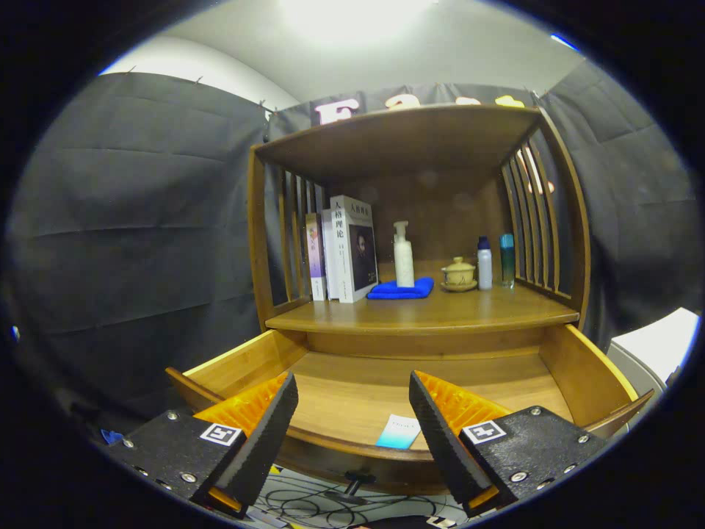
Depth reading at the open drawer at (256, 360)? I'd say 0.348 m.
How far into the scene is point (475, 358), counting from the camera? Depth: 0.384 m.
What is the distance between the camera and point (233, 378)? Its depth is about 0.290 m.
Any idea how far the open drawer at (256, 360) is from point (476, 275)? 0.532 m or so.
